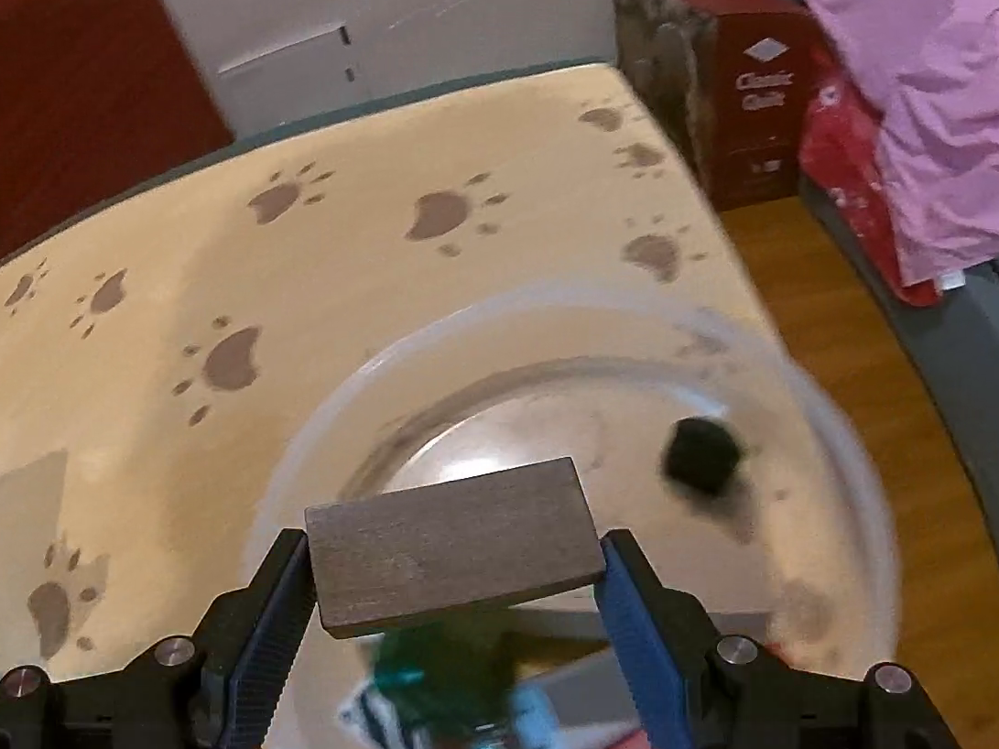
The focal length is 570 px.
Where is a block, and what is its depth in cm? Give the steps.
Pixel: (408, 556)
Edges: (314, 575), (593, 520)
Size in pixels = √((593 − 314)² + (575 − 520)²) = 284 px
Real size ≈ 5.9 cm
Distance from the camera = focal length × real size ÷ size in pixels = 570 × 5.9 ÷ 284 = 11.8 cm
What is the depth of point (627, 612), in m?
0.096
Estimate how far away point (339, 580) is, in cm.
10.9
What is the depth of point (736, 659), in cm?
7.3
